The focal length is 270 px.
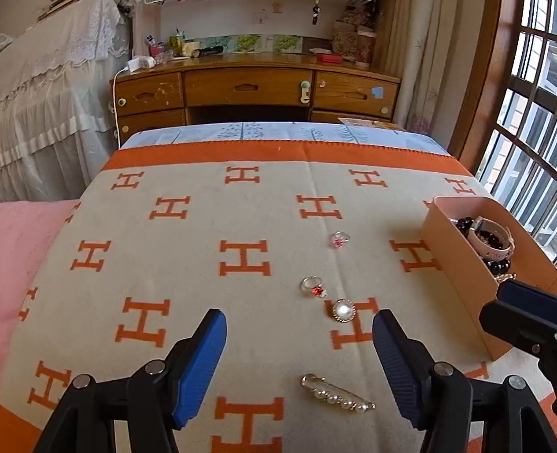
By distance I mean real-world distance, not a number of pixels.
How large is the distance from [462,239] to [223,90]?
3.205ft

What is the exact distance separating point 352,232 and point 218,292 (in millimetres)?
150

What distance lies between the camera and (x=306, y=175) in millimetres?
361

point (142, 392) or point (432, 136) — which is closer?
point (142, 392)

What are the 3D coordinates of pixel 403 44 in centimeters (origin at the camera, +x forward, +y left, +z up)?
(79.3, -46.6, 71.8)

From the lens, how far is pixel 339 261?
247 millimetres

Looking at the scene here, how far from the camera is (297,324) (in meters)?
0.197

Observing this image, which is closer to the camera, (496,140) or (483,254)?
(483,254)

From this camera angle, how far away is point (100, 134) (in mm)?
987

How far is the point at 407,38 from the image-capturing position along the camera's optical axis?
2.488 feet

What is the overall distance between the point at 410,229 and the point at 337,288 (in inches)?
5.03

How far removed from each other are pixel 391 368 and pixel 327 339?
108mm

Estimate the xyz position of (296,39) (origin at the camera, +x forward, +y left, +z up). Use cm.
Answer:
(121.2, -7.9, 101.7)

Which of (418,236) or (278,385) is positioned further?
(418,236)

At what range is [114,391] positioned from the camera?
6.4 centimetres

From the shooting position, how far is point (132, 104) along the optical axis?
0.927 m

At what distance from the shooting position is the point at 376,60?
1051 mm

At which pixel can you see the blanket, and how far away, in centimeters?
(253,193), 32.5 centimeters
